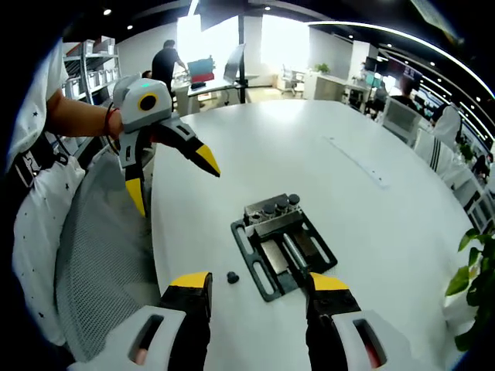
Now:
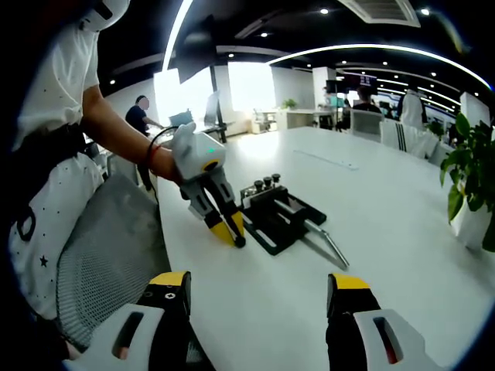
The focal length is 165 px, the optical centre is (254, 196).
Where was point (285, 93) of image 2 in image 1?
[319, 56]
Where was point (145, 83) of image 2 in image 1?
[167, 27]
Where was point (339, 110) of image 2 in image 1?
[373, 89]
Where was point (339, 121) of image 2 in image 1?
[371, 100]
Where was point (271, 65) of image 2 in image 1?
[310, 26]
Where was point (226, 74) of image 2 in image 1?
[259, 25]
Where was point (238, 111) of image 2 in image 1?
[265, 64]
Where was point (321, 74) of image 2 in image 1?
[362, 49]
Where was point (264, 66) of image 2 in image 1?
[302, 25]
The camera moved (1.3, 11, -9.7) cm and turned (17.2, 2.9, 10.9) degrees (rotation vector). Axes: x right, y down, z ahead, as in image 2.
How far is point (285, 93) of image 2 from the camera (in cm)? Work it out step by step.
Same point in image 1: (319, 56)
Lens distortion: too large to triangulate
Depth ≈ 459.2 cm
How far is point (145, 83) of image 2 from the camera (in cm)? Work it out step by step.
Same point in image 1: (167, 27)
Lens distortion: too large to triangulate
Depth ≈ 279.1 cm
